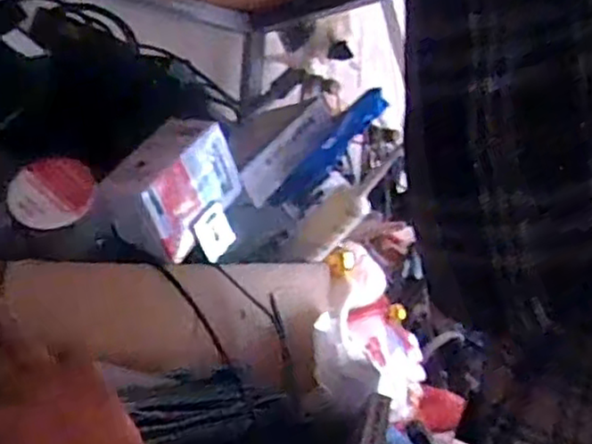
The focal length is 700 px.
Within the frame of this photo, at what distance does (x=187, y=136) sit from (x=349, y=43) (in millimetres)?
415

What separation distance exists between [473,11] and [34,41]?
46.3cm

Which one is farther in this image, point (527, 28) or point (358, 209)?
point (358, 209)

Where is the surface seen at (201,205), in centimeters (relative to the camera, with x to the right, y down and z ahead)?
(-8.4, -1.5, 63.2)

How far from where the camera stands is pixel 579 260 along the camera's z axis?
411mm

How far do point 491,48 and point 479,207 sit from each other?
9.2 centimetres

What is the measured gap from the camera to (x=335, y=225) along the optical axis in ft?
2.325

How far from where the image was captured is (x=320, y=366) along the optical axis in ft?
2.250

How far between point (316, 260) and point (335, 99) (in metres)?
0.379

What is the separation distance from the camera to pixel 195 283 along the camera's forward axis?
636 mm

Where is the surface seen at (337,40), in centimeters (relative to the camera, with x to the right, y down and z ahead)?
(5.7, -24.8, 96.3)

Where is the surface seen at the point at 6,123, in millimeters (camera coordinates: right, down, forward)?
(-269, -92, 653)

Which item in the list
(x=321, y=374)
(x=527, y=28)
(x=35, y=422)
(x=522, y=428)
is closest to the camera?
(x=527, y=28)

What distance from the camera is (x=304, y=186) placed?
0.744m

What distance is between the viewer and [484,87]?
15.82 inches

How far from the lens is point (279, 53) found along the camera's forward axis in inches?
40.89

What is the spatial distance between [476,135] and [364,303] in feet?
1.707

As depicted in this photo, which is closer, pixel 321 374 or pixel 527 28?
pixel 527 28

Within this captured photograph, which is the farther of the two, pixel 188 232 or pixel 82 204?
pixel 188 232

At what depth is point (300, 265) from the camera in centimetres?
70.6

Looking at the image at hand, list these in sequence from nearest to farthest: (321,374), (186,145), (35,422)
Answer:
(35,422) → (186,145) → (321,374)

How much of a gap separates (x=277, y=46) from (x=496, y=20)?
0.675 meters

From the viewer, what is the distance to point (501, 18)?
0.388m
